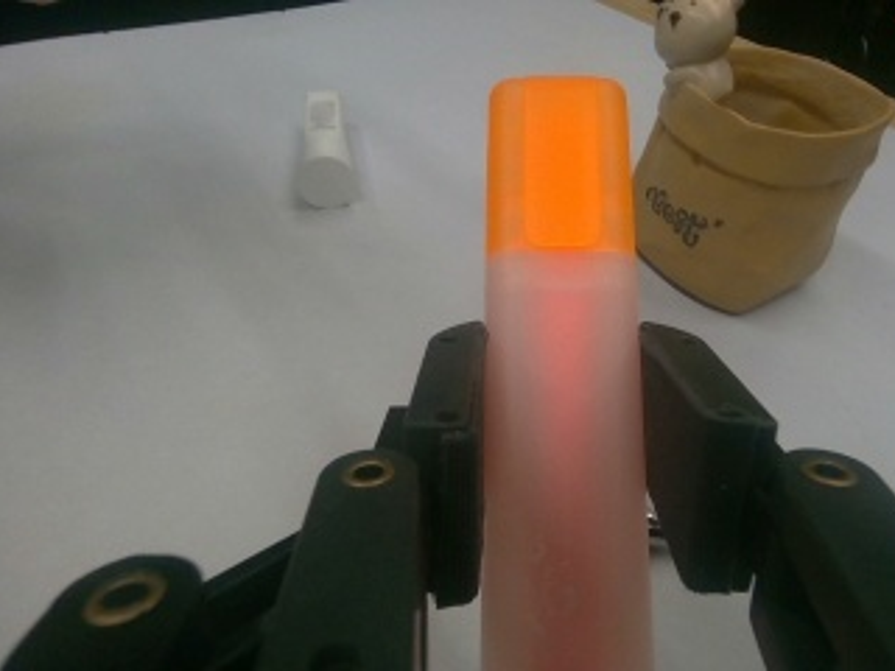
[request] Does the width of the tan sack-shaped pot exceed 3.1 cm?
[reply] yes
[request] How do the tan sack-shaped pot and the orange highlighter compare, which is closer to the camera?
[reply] the orange highlighter
